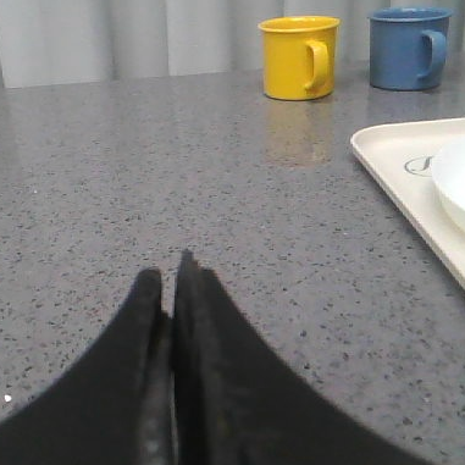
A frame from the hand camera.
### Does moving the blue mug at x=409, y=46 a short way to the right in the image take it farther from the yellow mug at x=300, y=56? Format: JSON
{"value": "yes"}

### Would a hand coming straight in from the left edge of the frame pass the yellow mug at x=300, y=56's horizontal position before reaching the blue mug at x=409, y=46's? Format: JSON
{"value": "yes"}

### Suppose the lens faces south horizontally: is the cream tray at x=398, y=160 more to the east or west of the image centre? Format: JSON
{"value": "west"}

